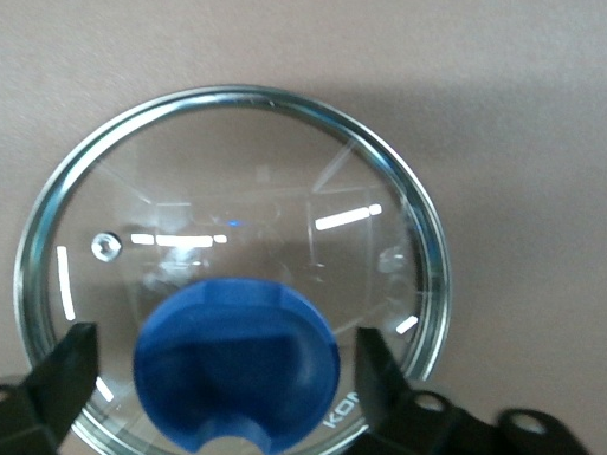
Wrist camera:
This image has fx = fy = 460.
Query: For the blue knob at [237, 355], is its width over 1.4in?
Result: Yes
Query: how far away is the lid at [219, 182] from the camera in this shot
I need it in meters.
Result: Approximately 0.18m
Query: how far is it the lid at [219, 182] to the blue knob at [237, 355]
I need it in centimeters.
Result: Approximately 7cm
